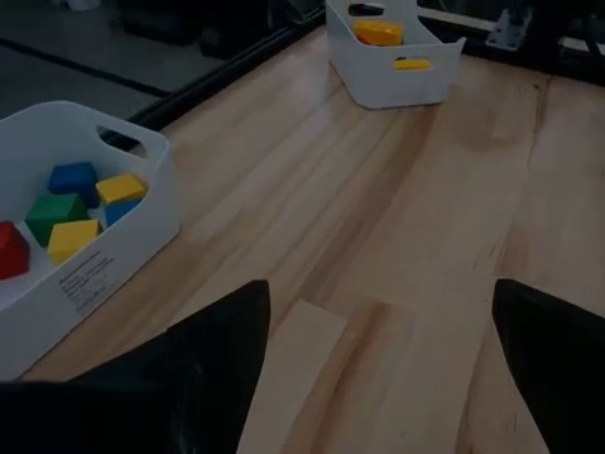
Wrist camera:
* **TCP lateral offset to the green block (cm):** left 23.4
* **TCP lateral offset to the blue cube at (72, 180) (cm):** left 23.7
